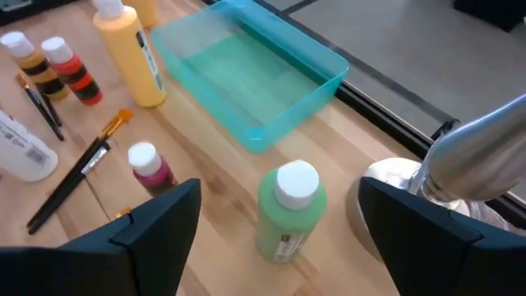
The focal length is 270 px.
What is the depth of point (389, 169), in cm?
31.7
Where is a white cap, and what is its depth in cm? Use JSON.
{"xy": [297, 178], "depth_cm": 17.1}
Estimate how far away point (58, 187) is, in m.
0.328
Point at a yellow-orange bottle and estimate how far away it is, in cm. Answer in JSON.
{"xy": [116, 20], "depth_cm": 29.7}
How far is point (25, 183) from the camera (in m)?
0.333
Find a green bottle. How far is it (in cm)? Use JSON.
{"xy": [292, 196], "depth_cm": 16.5}
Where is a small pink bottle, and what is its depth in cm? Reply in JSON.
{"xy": [152, 172], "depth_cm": 25.6}
